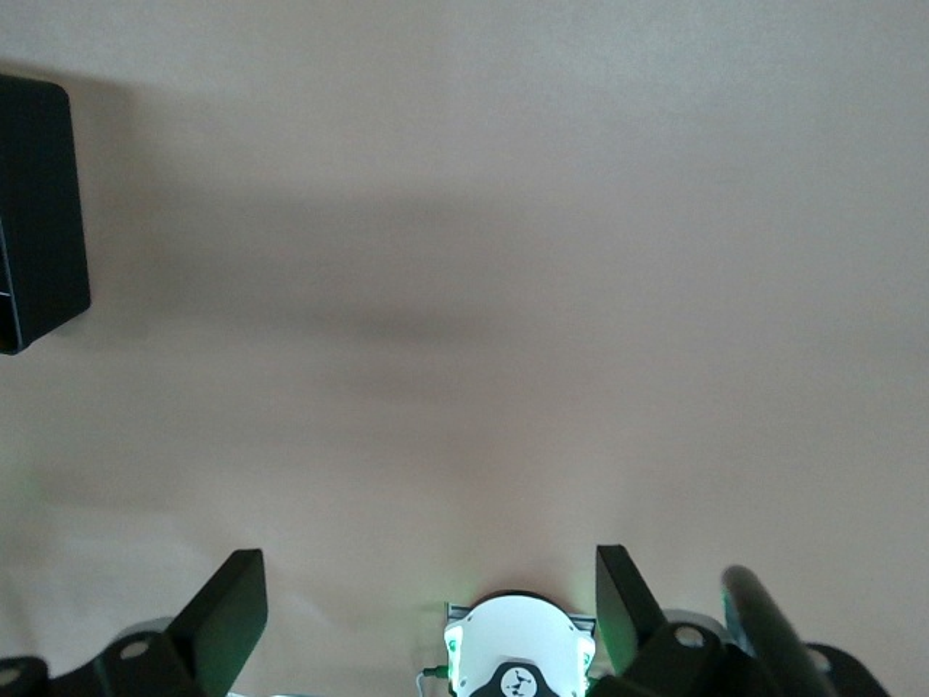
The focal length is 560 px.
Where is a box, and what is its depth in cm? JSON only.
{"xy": [41, 202], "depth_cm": 49.8}
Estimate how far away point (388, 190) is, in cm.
51.9
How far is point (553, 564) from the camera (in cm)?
66.5
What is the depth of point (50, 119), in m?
0.493
